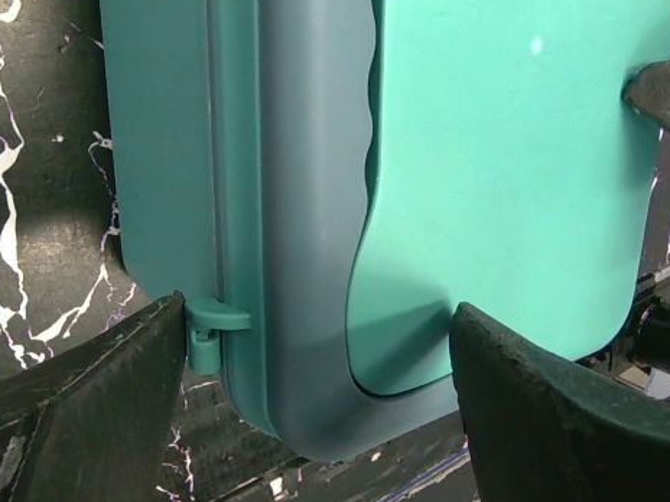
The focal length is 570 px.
Input: Looking at the image, is the latch situated on the gripper's left or right?
Output: Left
Input: How far from the camera would you say the latch is?
Output: 0.130 m
